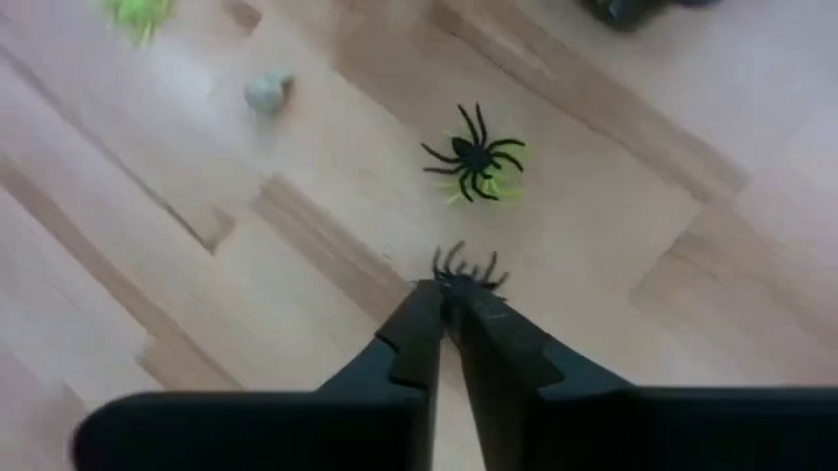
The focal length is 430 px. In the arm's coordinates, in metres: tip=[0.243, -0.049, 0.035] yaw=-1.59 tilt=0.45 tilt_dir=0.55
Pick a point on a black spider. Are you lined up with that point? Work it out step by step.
Black spider: at (478, 156)
Going straight down, the gripper lands at: (477, 285)
Offset right in the image ≈ 0.000 m
Offset up in the image ≈ 0.045 m
Image right, in the arm's axes = (cos(yaw), sin(yaw)) = (cos(-1.59), sin(-1.59)) = (-0.019, -1.000)
Image up, in the arm's axes = (-sin(yaw), cos(yaw)) = (1.000, -0.019)
Move = offset right × image right + offset up × image up = 0.000 × (-0.019, -1.000) + 0.045 × (1.000, -0.019) = (0.045, -0.001) m
Goal = tip + move = (0.243, -0.049) + (0.045, -0.001) = (0.288, -0.050) m
Distance to move = √(0.045² + (-0.001)²) = 0.045 m
Lined up (within 0.02 m)? 0.045 ≥ 0.02, so no
